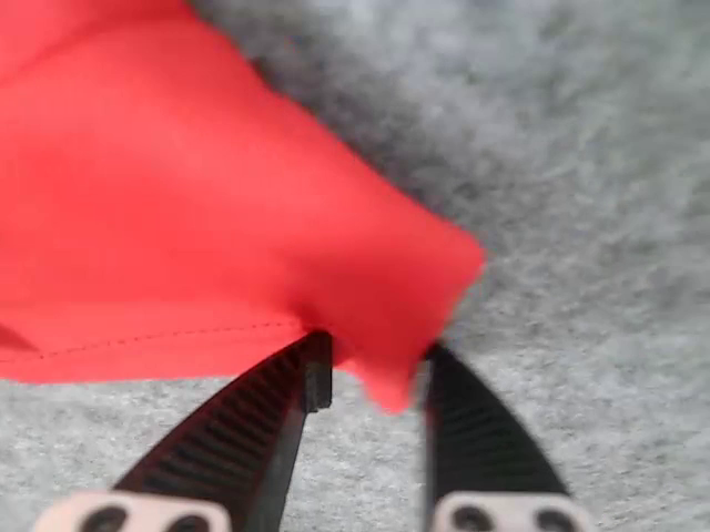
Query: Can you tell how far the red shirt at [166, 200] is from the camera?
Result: 8.8 cm
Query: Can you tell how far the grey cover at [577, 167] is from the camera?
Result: 7.8 cm
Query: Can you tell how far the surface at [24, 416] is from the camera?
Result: 14.8 cm
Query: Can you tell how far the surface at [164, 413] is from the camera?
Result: 14.1 cm
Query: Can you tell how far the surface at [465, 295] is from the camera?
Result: 10.0 cm
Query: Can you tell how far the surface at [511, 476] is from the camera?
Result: 8.3 cm
